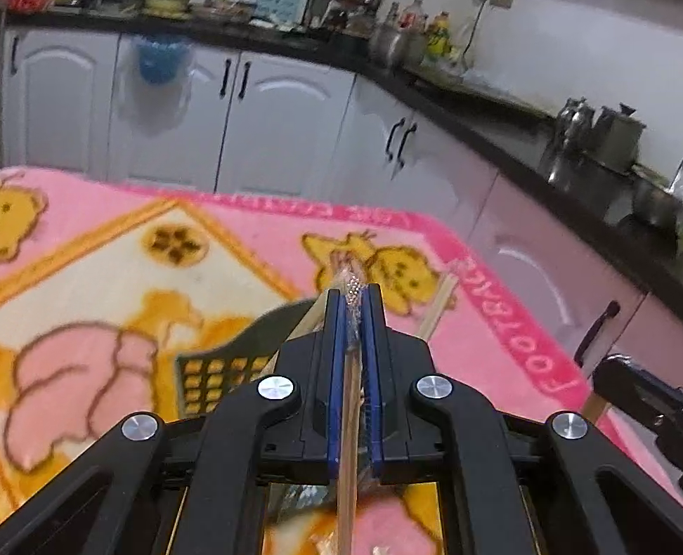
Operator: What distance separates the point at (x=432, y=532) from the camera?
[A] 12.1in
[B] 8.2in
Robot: [A] 12.1in
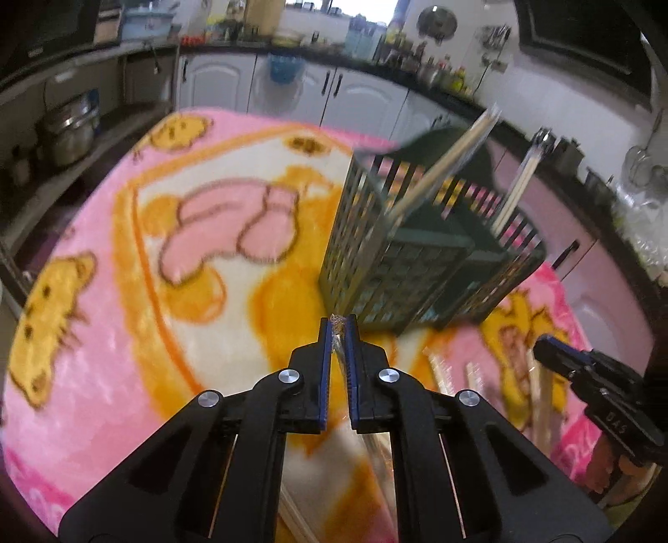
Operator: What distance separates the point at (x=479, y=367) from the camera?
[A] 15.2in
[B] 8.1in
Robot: [B] 8.1in
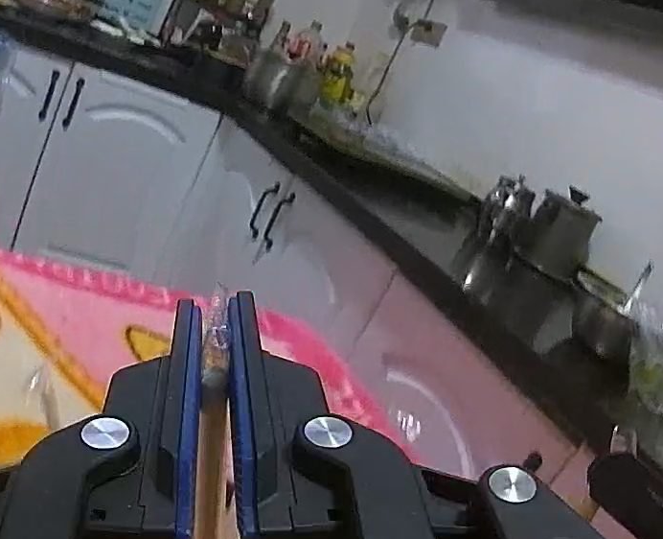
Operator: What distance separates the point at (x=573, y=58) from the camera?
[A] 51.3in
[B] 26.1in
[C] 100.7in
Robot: [A] 51.3in
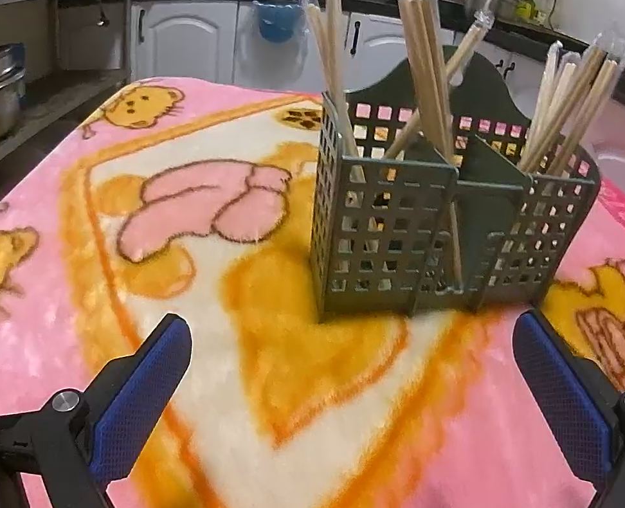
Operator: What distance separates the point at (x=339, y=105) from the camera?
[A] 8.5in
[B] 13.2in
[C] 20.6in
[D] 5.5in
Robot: [A] 8.5in
